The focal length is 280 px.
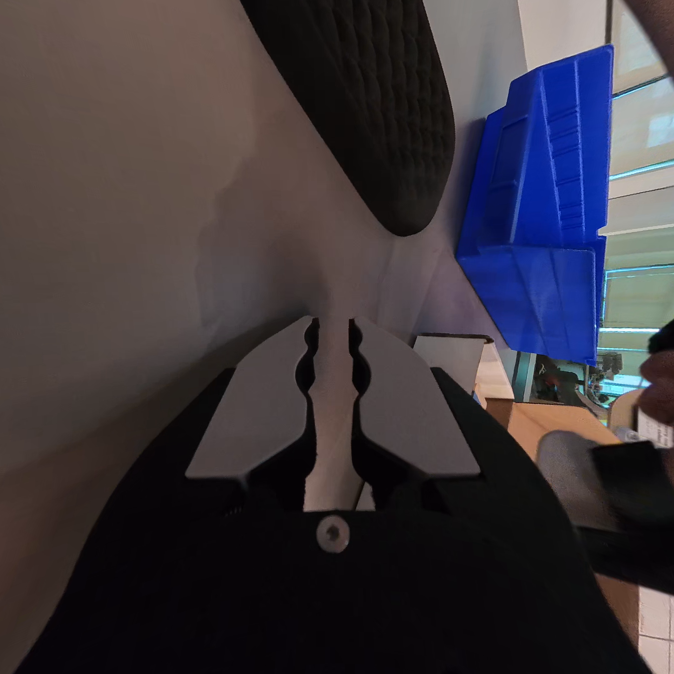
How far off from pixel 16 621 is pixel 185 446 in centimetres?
7.0

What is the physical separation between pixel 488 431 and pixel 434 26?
31.0cm

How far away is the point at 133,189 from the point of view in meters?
0.090

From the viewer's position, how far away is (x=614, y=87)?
203.9 cm

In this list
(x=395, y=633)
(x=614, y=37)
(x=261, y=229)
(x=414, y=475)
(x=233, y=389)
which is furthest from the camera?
(x=614, y=37)

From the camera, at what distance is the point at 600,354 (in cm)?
469.2

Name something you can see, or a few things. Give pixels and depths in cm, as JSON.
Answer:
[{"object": "grey table", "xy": [109, 182], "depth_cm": 8.6}, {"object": "blue plastic bin", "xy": [547, 218], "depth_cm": 42.5}]

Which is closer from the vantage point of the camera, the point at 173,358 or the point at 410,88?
the point at 173,358

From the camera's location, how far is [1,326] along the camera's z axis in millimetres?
72

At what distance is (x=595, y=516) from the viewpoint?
4.95 inches

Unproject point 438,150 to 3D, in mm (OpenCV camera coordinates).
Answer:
(73, -133, 202)

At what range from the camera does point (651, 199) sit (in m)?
2.473

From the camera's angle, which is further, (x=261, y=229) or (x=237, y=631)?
(x=261, y=229)

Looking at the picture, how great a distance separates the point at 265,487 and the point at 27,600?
0.271 ft

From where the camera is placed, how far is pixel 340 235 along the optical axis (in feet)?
0.525

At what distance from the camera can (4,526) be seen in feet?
0.243

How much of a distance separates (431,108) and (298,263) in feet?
0.503

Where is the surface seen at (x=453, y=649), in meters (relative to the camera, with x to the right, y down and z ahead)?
(0.016, 0.042, 0.038)
